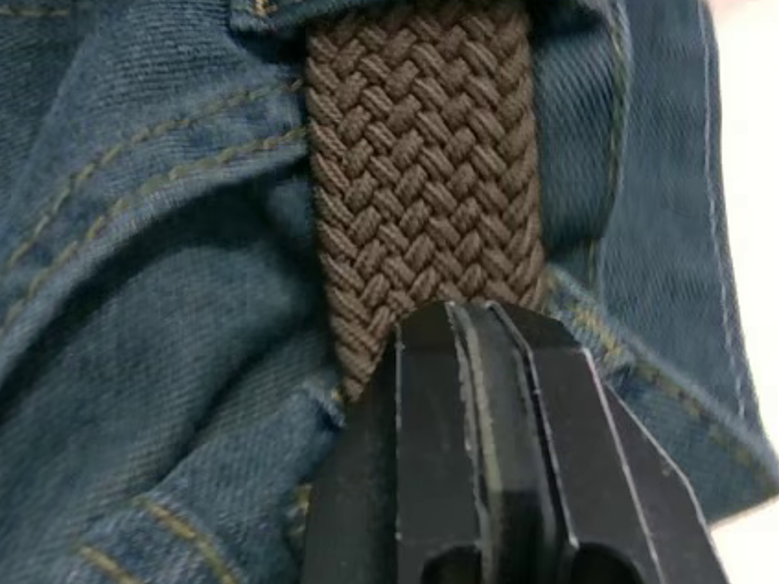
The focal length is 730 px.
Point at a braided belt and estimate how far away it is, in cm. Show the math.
Pixel: (426, 161)
Endpoints: (317, 202), (538, 188)
Apparent span = √((538 - 317)² + (202 - 188)²) = 221 px
True span ≈ 2.8 cm
Depth = focal length × true span / apparent span = 730 × 2.8 / 221 = 9.2 cm
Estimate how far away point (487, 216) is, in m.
0.09
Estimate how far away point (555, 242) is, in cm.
10.3
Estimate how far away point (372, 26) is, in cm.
9.1
